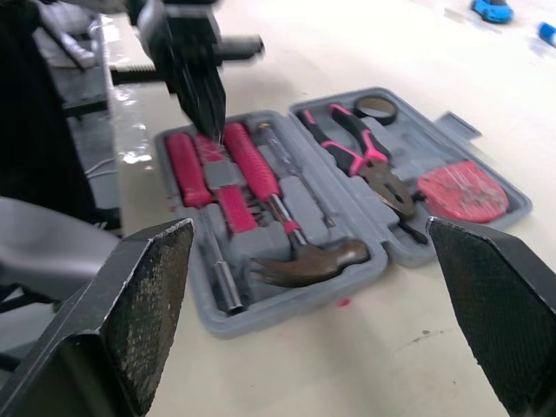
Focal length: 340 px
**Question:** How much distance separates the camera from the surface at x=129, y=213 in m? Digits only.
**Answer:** 0.265

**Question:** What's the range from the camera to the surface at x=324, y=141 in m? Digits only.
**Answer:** 0.297

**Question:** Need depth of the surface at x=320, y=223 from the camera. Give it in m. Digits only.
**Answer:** 0.238

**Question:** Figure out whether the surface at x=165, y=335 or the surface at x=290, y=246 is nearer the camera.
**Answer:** surface at x=165, y=335

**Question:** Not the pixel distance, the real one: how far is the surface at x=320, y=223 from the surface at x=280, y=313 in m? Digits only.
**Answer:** 0.073

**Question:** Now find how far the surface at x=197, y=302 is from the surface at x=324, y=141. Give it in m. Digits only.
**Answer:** 0.175

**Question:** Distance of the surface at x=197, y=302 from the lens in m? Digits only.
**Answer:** 0.196

